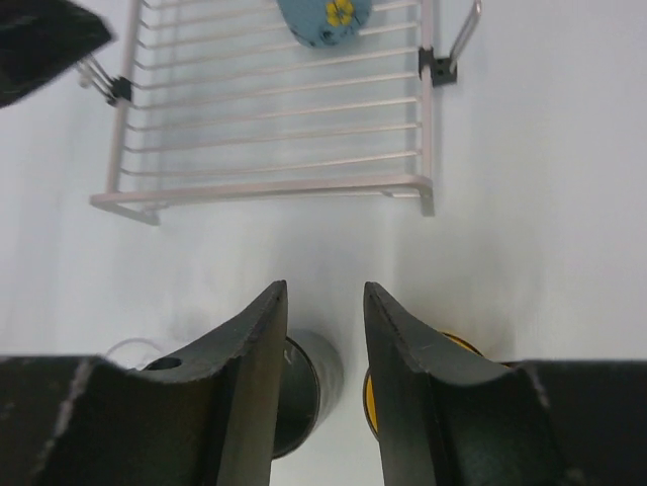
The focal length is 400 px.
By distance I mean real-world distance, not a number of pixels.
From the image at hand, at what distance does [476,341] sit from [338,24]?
0.290m

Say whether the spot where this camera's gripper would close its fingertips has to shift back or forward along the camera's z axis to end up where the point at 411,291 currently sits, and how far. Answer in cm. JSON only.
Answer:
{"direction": "forward", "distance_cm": 19.7}

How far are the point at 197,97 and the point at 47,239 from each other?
25.4 cm

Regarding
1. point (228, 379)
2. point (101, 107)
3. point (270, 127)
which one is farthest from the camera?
point (101, 107)

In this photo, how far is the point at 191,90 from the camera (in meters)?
0.446

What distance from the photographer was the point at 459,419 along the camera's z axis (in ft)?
0.170

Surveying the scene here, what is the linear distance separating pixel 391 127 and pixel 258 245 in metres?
0.172

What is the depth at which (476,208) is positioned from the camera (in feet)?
1.117

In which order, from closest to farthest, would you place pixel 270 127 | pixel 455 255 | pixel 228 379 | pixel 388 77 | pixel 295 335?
pixel 228 379 → pixel 295 335 → pixel 455 255 → pixel 388 77 → pixel 270 127

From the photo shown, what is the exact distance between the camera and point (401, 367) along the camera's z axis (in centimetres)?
7.7

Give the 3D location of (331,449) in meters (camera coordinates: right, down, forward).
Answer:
(0.002, 0.180, 0.347)

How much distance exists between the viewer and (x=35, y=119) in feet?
1.675

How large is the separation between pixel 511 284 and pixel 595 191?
0.328 feet

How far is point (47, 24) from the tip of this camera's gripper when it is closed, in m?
0.188

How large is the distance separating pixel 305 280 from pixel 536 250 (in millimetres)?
201

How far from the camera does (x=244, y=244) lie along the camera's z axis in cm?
40.0

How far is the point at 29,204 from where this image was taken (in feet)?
1.617

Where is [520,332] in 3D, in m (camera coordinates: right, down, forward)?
(0.155, 0.070, 0.317)

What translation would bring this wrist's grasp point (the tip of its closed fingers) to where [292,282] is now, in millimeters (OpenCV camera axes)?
(-33, 19, 230)

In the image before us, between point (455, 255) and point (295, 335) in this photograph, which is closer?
point (295, 335)

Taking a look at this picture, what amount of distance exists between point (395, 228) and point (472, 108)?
0.127 meters

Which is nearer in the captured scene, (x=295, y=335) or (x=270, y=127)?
(x=295, y=335)

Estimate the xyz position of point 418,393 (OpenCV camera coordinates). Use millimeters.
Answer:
(15, 24, 64)

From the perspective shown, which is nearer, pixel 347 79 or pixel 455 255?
pixel 455 255

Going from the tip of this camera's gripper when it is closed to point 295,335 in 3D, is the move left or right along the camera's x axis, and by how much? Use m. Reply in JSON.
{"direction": "left", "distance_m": 0.024}

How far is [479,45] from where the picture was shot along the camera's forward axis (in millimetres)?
359

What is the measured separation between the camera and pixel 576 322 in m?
0.307
